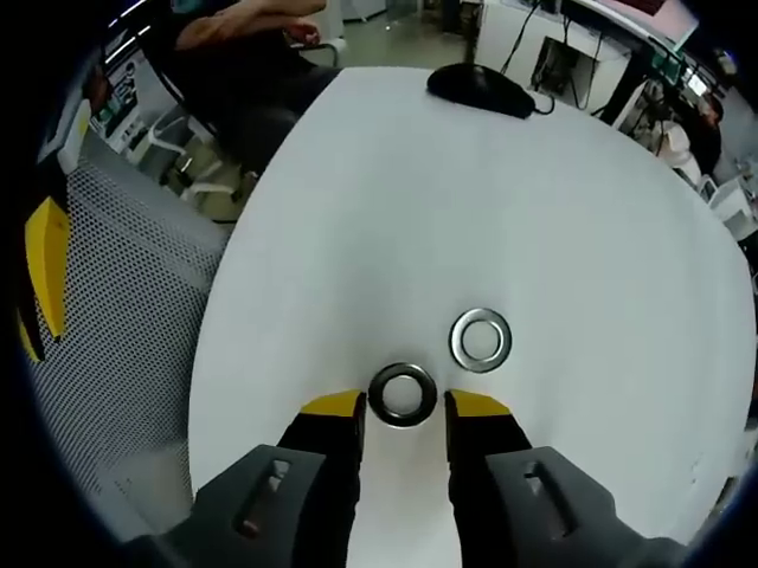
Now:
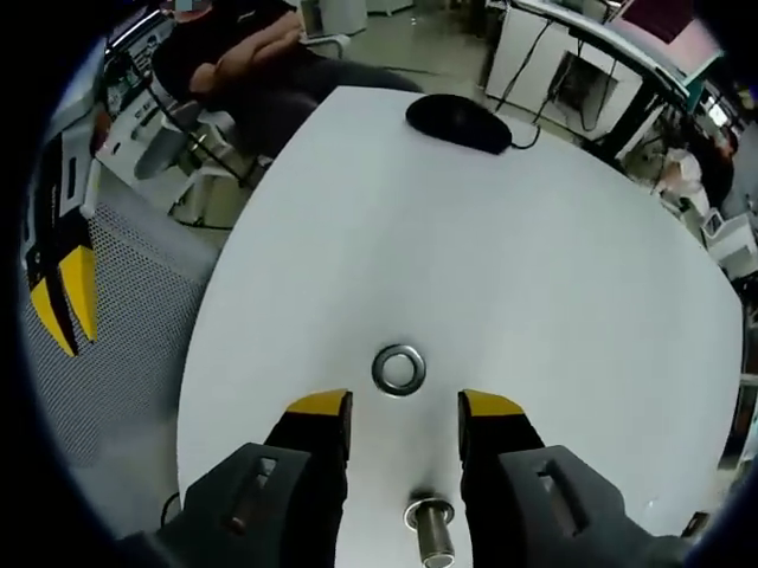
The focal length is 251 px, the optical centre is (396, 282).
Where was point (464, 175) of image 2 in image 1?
[498, 136]
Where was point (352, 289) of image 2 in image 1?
[406, 254]
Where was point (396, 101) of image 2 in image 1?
[408, 76]
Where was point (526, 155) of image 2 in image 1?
[545, 121]
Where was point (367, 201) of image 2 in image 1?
[405, 162]
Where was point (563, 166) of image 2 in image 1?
[580, 130]
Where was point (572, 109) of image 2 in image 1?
[557, 94]
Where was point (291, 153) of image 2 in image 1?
[305, 127]
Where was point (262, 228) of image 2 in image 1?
[280, 202]
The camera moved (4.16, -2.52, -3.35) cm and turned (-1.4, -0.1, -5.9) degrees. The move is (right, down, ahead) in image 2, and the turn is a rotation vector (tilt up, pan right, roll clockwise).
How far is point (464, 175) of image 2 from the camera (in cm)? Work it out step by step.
Same point in image 1: (498, 136)
Lens distortion: too large to triangulate
Depth: about 21.7 cm
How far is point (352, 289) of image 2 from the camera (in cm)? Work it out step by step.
Same point in image 1: (406, 254)
Lens distortion: small
Corrected for the turn = (406, 254) rotated by (1.4, 0.1, 5.9) degrees = (410, 249)
Parallax in x = 410 - 352 = 58 px
Pixels from centre = 410 - 396 = 14 px
Depth = (focal length * move right - pixels from centre * move ahead) / parallax = (251 * 4.16 - 14 * (-3.35)) / 58 = (1044.16 - (-46.9)) / 58 = 1091.06 / 58 = 18.8 cm
